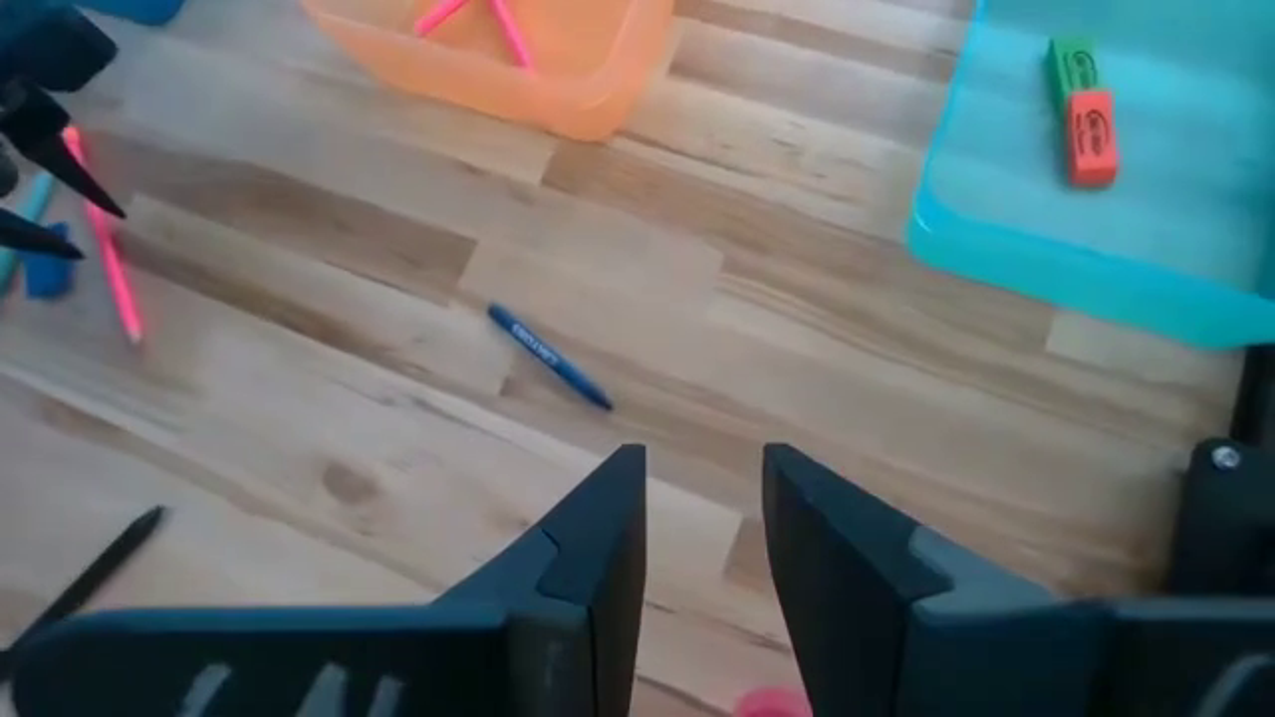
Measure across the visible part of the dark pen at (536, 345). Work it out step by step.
Real span ≈ 9.2 cm
Edges: (488, 306), (612, 409)
Apparent span = √((612 - 488)² + (409 - 306)²) = 161 px
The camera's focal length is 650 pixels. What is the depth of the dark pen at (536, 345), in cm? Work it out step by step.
Depth = focal length × real span / apparent span = 650 × 9.2 / 161 = 37.1 cm
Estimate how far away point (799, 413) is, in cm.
33.1
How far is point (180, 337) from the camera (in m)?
0.382
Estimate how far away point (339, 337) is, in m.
0.370
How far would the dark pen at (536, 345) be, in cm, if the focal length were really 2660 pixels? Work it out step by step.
Depth = focal length × real span / apparent span = 2660 × 9.2 / 161 = 152.0 cm
